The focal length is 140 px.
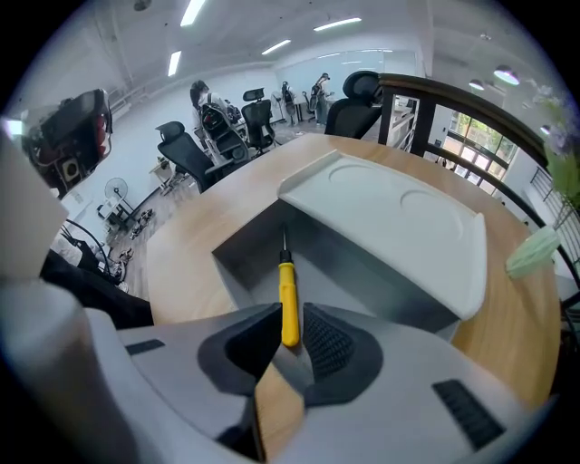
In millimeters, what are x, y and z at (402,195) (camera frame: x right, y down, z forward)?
(135, -49, 136)

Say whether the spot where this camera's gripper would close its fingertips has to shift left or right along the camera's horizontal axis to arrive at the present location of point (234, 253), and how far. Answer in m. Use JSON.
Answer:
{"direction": "left", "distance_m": 0.073}

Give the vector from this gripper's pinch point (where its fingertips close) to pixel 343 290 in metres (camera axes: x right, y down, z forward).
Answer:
(0.070, 0.013, 0.046)

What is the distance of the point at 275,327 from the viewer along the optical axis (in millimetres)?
92

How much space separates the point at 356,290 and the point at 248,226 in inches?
6.25

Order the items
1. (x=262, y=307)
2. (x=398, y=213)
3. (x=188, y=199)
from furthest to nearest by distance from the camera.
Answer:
(x=188, y=199) > (x=398, y=213) > (x=262, y=307)

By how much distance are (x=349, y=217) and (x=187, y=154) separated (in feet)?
4.753

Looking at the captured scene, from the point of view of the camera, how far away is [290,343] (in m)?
0.120

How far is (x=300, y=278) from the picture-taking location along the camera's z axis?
17.2 cm

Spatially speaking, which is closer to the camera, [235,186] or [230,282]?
[230,282]

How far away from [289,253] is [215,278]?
134mm

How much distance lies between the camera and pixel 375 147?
39.3 centimetres

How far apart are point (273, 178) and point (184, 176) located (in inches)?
174.67

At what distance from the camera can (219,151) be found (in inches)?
53.98

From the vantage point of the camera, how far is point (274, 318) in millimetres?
91

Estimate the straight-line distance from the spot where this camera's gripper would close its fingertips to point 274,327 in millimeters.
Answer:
23

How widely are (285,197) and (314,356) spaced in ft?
0.564

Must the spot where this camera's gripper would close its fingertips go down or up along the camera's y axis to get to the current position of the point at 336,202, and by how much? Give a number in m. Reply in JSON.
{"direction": "up", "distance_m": 0.091}

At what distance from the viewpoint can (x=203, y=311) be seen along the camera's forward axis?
173 mm

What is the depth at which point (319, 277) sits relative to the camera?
0.551ft

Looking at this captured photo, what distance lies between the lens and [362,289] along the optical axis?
5.81 inches

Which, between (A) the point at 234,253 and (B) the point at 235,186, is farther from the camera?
(B) the point at 235,186

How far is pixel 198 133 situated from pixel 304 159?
12.956 feet

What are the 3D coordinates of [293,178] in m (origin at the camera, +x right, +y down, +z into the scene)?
(0.002, -0.078, 0.181)

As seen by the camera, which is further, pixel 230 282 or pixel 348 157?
pixel 348 157

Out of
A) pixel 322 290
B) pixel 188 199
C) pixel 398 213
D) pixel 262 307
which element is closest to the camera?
pixel 262 307

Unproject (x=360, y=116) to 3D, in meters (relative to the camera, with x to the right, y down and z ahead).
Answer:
(0.395, -0.686, 0.591)
